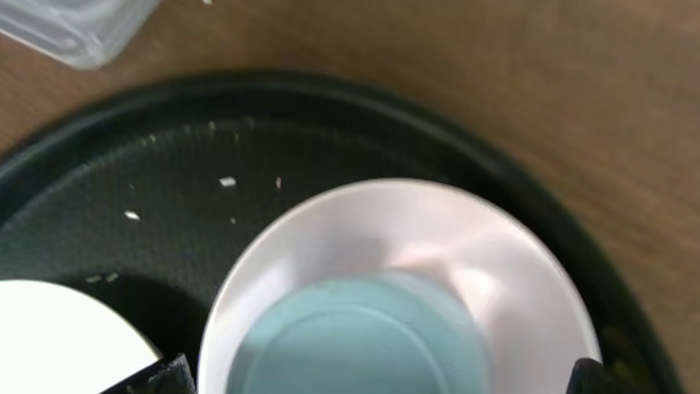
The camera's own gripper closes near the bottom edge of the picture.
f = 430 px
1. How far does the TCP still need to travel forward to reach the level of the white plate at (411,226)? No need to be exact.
Something like 61 millimeters.
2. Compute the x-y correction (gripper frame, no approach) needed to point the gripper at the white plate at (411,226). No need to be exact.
13 millimeters to the right and 8 millimeters up to line up with the white plate at (411,226).
